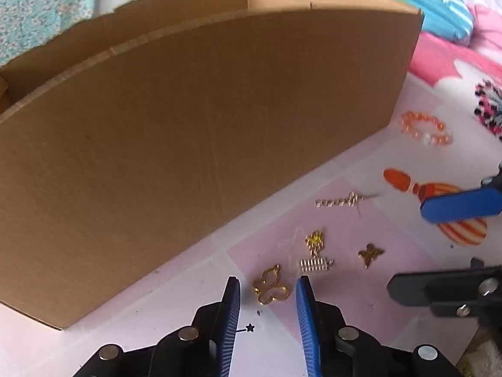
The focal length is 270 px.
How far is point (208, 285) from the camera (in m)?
0.131
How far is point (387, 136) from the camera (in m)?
0.202
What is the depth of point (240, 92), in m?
0.088
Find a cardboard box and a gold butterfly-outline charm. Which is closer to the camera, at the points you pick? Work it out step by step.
Cardboard box: pixel (181, 139), depth ≈ 8.8 cm
Gold butterfly-outline charm: pixel (272, 288), depth ≈ 13.1 cm
Comparison: 8.8 < 13.1
Closer to the camera: cardboard box
